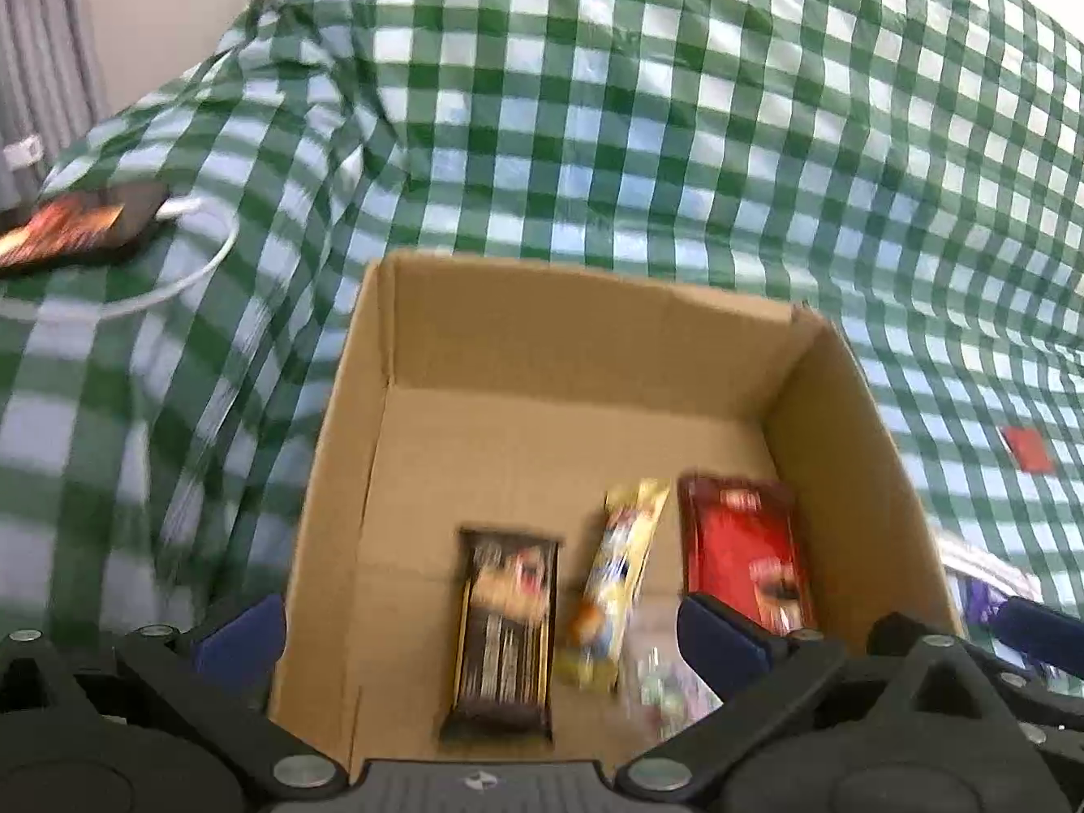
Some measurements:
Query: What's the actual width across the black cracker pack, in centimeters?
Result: 4.6 centimeters
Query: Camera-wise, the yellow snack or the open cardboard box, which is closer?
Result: the yellow snack
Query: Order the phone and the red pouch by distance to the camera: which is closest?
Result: the phone
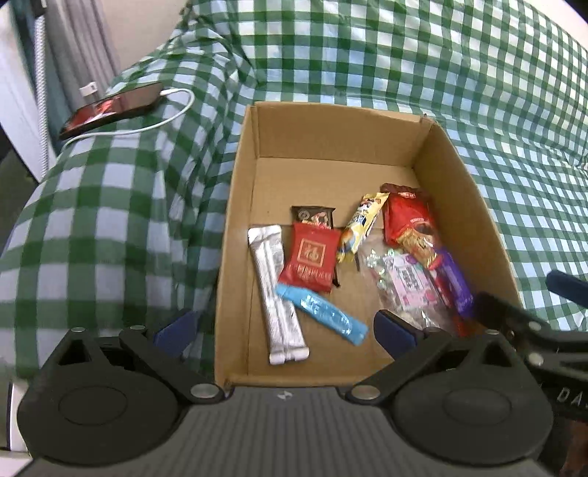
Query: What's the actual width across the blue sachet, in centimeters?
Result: 2.5 centimeters
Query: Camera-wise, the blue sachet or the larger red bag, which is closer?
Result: the blue sachet
